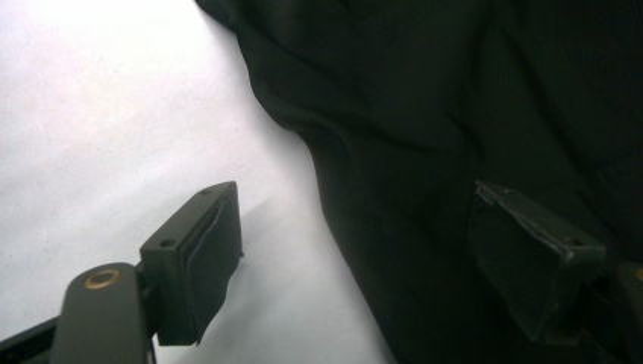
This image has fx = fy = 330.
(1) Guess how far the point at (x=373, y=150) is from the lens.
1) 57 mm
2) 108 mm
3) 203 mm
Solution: 2)
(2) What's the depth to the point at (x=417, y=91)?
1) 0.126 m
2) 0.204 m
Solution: 1)
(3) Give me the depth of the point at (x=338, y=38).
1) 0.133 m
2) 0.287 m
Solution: 1)
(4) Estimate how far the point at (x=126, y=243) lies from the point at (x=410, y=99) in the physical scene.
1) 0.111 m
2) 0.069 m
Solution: 1)
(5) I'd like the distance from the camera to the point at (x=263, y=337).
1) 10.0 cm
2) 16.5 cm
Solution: 1)
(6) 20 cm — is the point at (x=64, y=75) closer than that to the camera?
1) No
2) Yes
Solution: 2)
